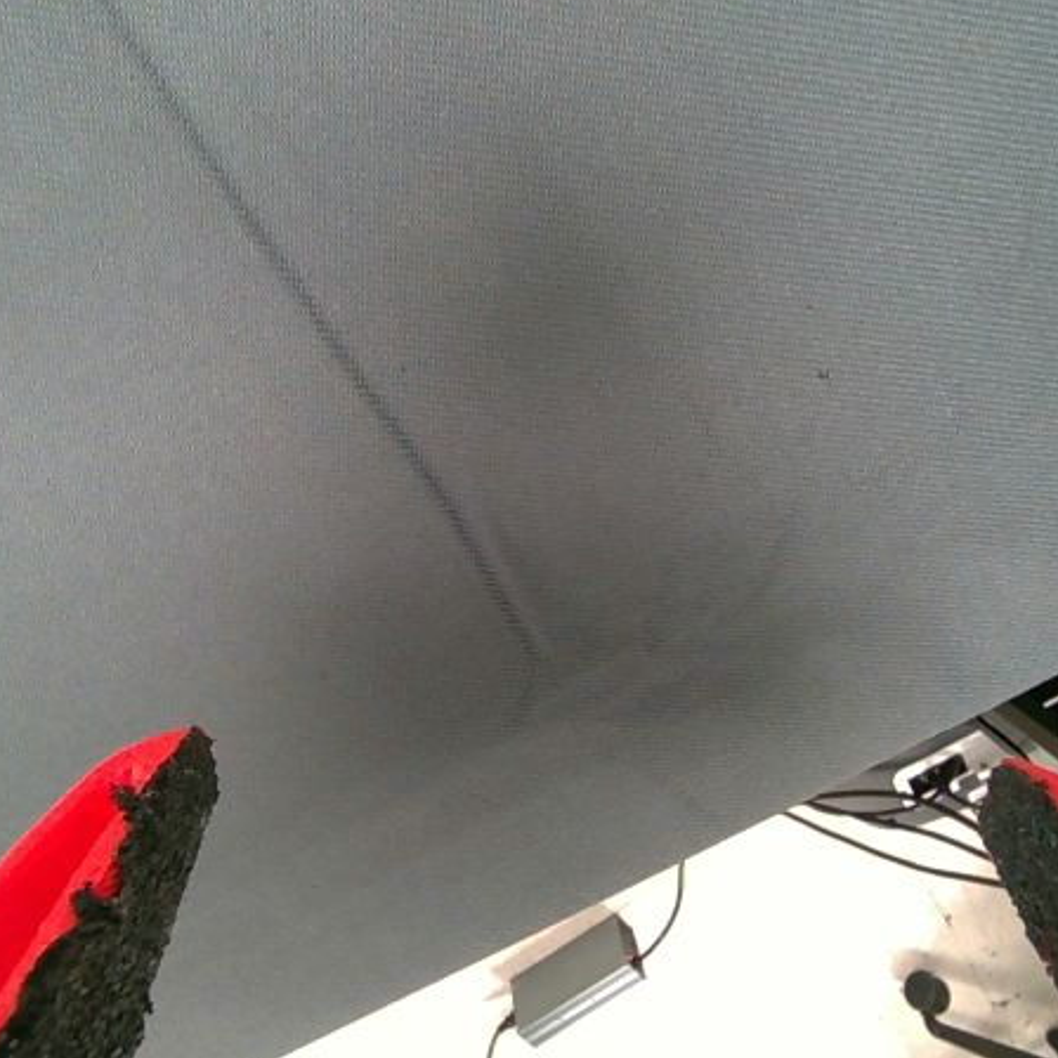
the small grey box z-depth - 1.36m
the small grey box max extent - 0.22m
grip width for the small grey box - 0.09m
